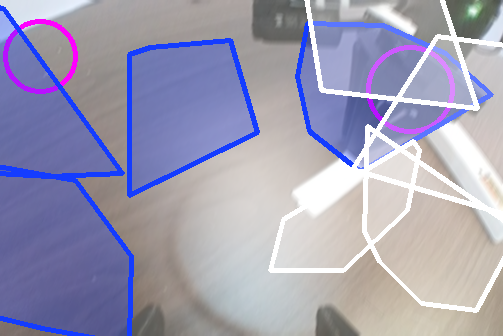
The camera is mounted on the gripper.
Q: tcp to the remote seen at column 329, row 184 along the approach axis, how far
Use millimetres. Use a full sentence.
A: The approach depth from the fingertips to the remote seen at column 329, row 184 is about 122 mm.
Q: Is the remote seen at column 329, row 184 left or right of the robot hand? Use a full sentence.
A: Relative to the gripper, the remote seen at column 329, row 184 is on the right.
